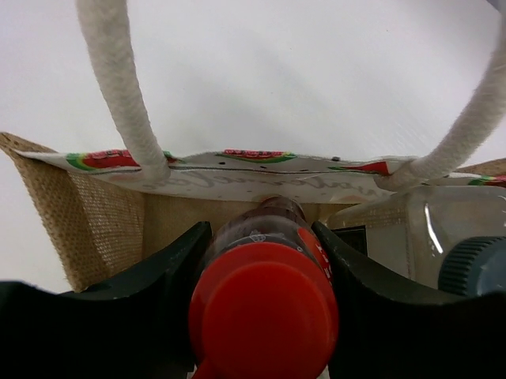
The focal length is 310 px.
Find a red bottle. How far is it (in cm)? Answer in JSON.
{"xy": [262, 316], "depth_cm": 7.0}
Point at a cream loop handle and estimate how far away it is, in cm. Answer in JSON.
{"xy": [104, 23], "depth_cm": 7.0}
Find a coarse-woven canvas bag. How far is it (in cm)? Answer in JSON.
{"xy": [111, 207], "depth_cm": 17.3}
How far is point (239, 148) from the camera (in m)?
0.283
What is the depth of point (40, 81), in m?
0.283
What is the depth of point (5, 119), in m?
0.276
